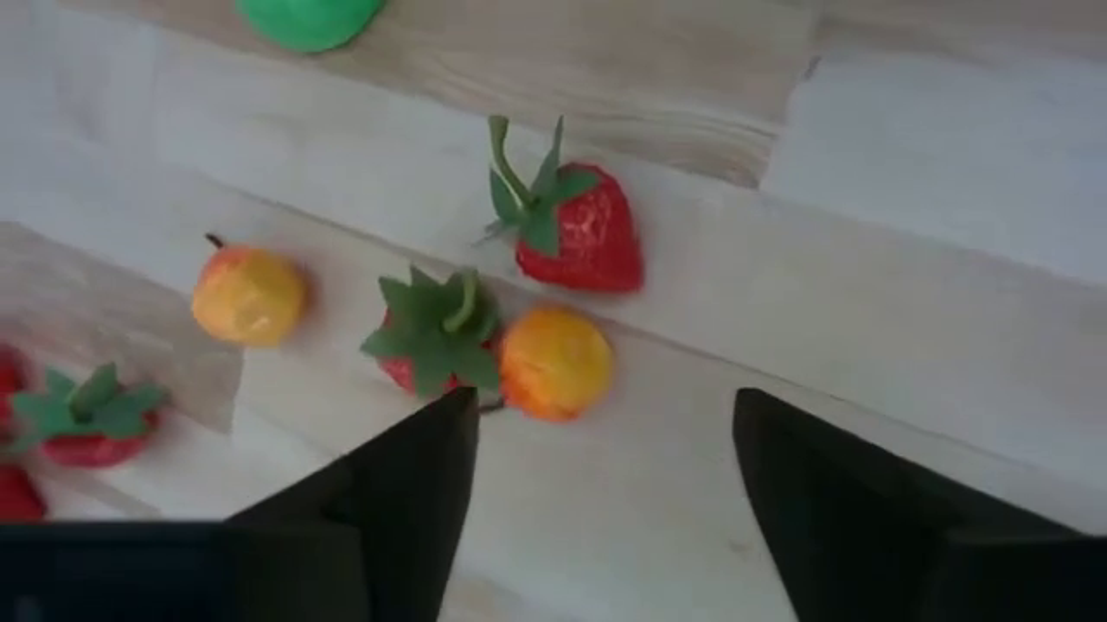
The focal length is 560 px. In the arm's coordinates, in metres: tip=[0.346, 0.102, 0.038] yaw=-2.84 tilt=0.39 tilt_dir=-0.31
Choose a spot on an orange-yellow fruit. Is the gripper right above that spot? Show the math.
Orange-yellow fruit: at (554, 361)
Going straight down, the gripper lands at: (651, 355)
Gap right in the image ≈ -0.019 m
Gap up in the image ≈ 0.002 m
Image right, in the arm's axes = (cos(yaw), sin(yaw)) = (cos(-2.84), sin(-2.84)) = (-0.955, -0.297)
Image up, in the arm's axes = (-sin(yaw), cos(yaw)) = (0.297, -0.955)
Move = gap right · image right + gap up · image up = -0.019 · (-0.955, -0.297) + 0.002 · (0.297, -0.955) = (0.019, 0.004) m
Target = tip + move = (0.346, 0.102) + (0.019, 0.004) = (0.365, 0.106) m
Length of the move = √(0.019² + 0.004²) = 0.019 m
Lined up (within 0.02 m)? 0.019 < 0.02, so yes
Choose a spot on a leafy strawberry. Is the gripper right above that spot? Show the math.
Leafy strawberry: at (435, 337)
Going straight down, the gripper lands at: (651, 355)
Gap right in the image ≈ -0.051 m
Gap up in the image ≈ 0.007 m
Image right, in the arm's axes = (cos(yaw), sin(yaw)) = (cos(-2.84), sin(-2.84)) = (-0.955, -0.297)
Image up, in the arm's axes = (-sin(yaw), cos(yaw)) = (0.297, -0.955)
Move = gap right · image right + gap up · image up = -0.051 · (-0.955, -0.297) + 0.007 · (0.297, -0.955) = (0.051, 0.008) m
Target = tip + move = (0.346, 0.102) + (0.051, 0.008) = (0.397, 0.110) m
Length of the move = √(0.051² + 0.008²) = 0.052 m
Lined up (within 0.02 m)? 0.052 ≥ 0.02, so no
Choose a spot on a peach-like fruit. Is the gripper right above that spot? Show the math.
Peach-like fruit: at (248, 294)
Going straight down, the gripper lands at: (651, 355)
Gap right in the image ≈ -0.114 m
Gap up in the image ≈ 0.015 m
Image right, in the arm's axes = (cos(yaw), sin(yaw)) = (cos(-2.84), sin(-2.84)) = (-0.955, -0.297)
Image up, in the arm's axes = (-sin(yaw), cos(yaw)) = (0.297, -0.955)
Move = gap right · image right + gap up · image up = -0.114 · (-0.955, -0.297) + 0.015 · (0.297, -0.955) = (0.113, 0.020) m
Target = tip + move = (0.346, 0.102) + (0.113, 0.020) = (0.459, 0.122) m
Length of the move = √(0.113² + 0.020²) = 0.115 m
Lined up (within 0.02 m)? 0.115 ≥ 0.02, so no
